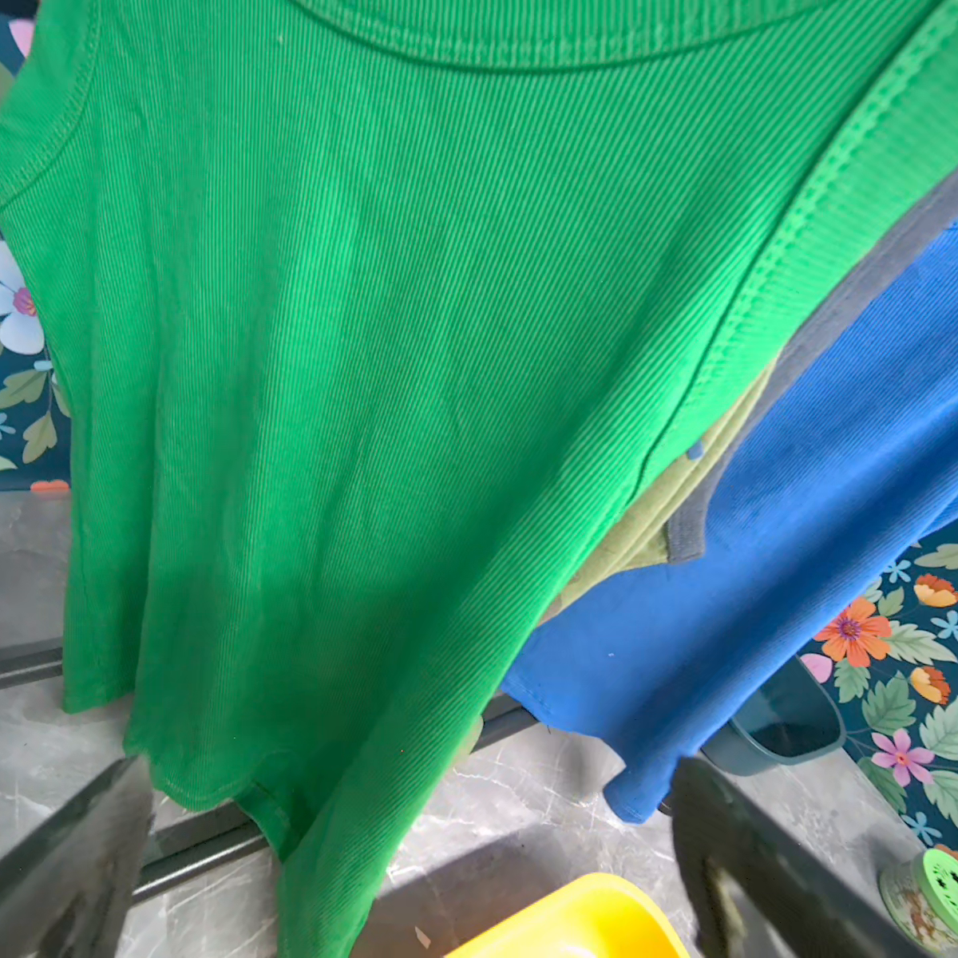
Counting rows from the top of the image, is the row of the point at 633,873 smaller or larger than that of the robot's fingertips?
The row number is larger for the point at 633,873.
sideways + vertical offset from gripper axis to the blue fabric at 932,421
Shift it 229 mm to the right and 4 mm up.
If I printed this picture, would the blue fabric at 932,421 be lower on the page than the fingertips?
No.
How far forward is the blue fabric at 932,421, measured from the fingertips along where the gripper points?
Approx. 161 mm.
